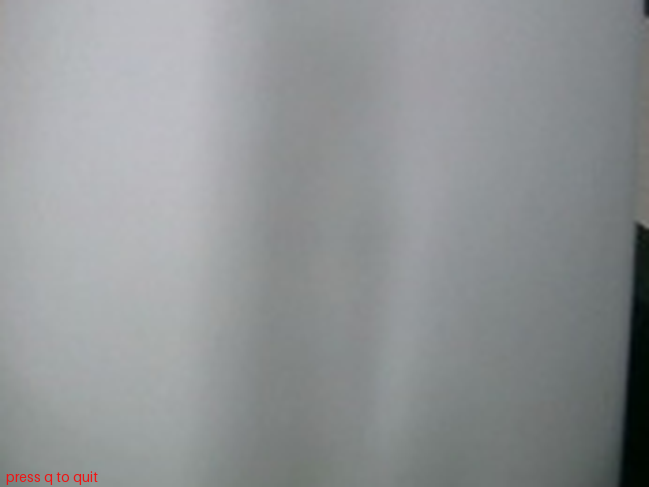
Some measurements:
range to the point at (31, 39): 2 inches.
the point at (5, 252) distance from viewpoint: 2 inches.
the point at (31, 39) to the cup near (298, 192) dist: 1 inch.
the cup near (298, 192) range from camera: 2 inches.
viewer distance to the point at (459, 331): 2 inches.
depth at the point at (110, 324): 2 inches.
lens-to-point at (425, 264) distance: 2 inches.
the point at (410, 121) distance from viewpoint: 2 inches.
